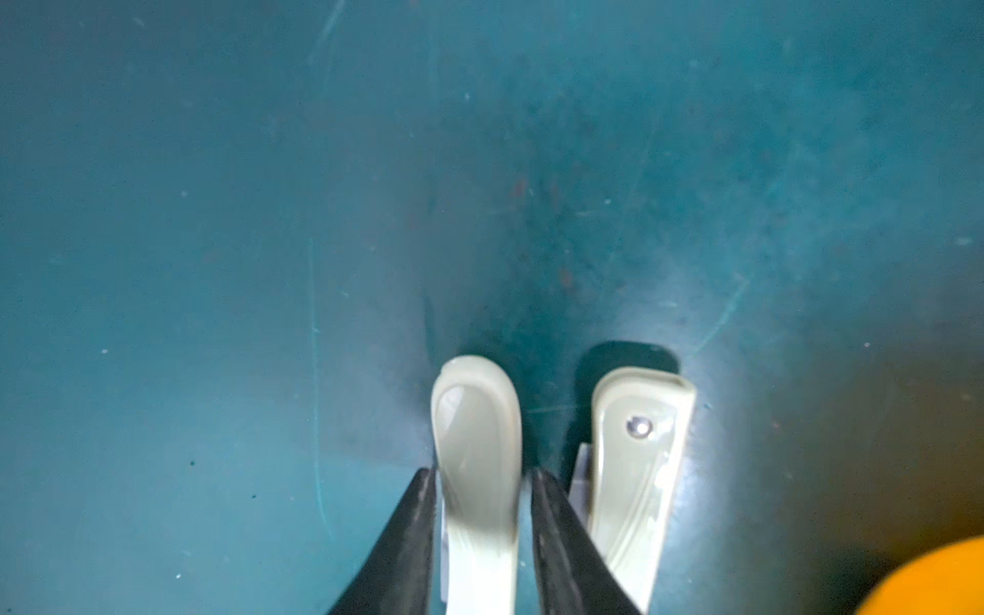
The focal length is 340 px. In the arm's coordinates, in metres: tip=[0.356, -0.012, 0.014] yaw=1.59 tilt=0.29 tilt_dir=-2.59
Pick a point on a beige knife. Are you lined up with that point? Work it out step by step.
Beige knife: pixel (480, 437)
Where the gripper would land: (488, 494)
Gap right in the image: about -0.001 m
Gap up in the image: about 0.022 m
Image right, in the arm's axes = (cos(yaw), sin(yaw)) = (cos(1.59), sin(1.59)) = (-0.019, 1.000)
Image up, in the arm's axes = (-sin(yaw), cos(yaw)) = (-1.000, -0.019)
Move = gap right * image right + gap up * image up = -0.001 * (-0.019, 1.000) + 0.022 * (-1.000, -0.019) = (-0.022, -0.001) m
Target = tip + move = (0.356, -0.012) + (-0.022, -0.001) = (0.334, -0.013) m
Length of the move = sqrt((-0.022)^2 + (-0.001)^2) = 0.022 m
Lined up (within 0.02 m)? 0.022 >= 0.02, so no
